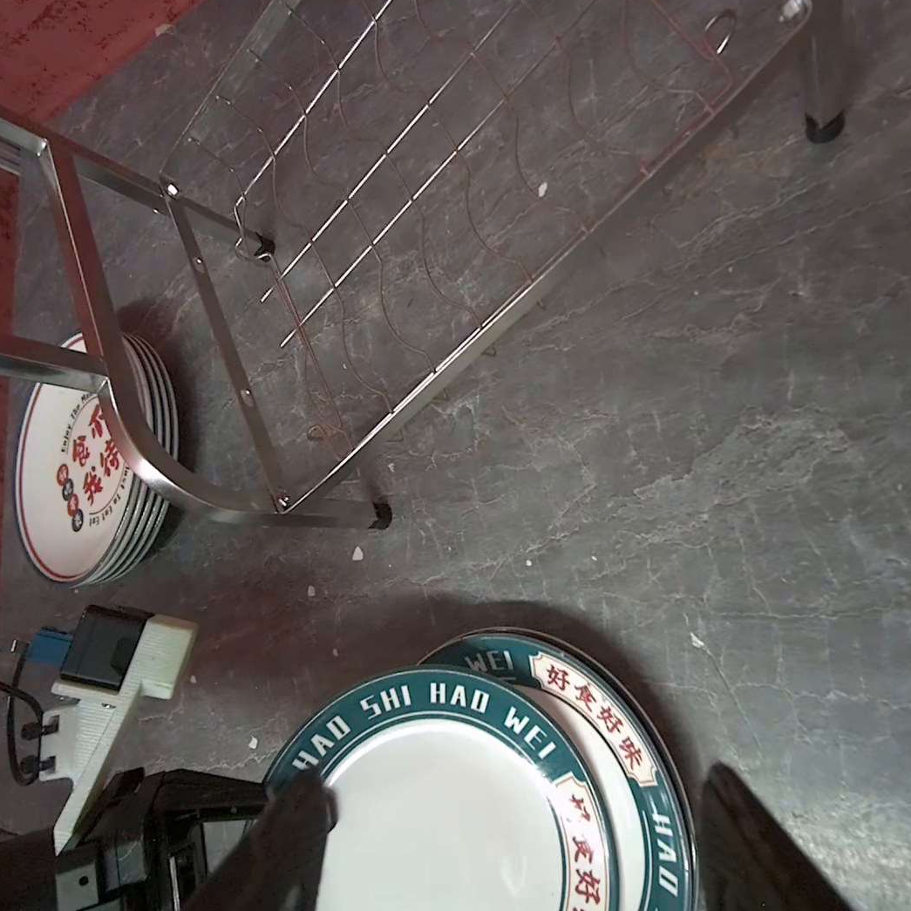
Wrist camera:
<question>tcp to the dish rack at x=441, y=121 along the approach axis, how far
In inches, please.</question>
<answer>14.9</answer>
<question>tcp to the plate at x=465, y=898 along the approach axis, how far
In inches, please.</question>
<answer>4.6</answer>
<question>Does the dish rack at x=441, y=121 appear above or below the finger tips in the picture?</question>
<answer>above</answer>
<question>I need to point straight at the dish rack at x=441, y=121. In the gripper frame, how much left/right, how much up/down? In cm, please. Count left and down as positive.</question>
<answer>(4.4, -11.0)</answer>
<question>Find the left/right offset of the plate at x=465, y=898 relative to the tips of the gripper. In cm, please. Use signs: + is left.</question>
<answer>2.1</answer>
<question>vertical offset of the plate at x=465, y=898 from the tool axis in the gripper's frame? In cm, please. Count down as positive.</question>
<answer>22.8</answer>
